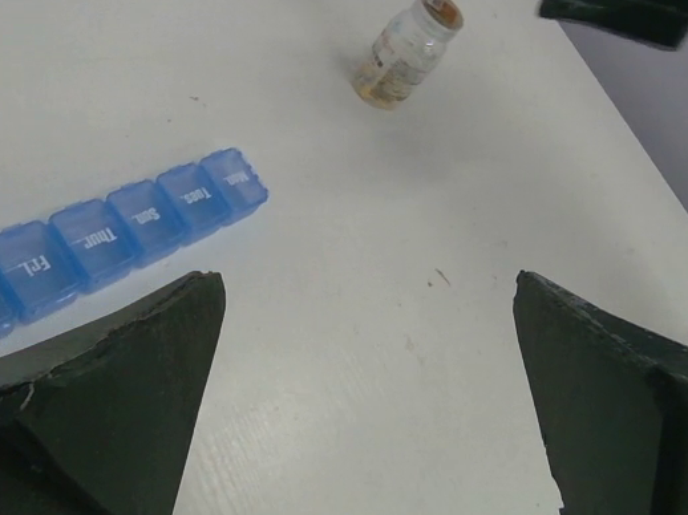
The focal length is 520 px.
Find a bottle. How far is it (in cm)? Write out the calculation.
Location: (409, 48)
Edges: (363, 99), (451, 1)
Apparent size = sqrt((451 - 363)^2 + (99 - 1)^2) = 132 px
Real size: about 10.2 cm
Distance from the camera = focal length * real size / apparent size = 520 * 10.2 / 132 = 40.2 cm
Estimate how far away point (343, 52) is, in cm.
45.5
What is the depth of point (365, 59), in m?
0.467
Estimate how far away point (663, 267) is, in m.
0.591
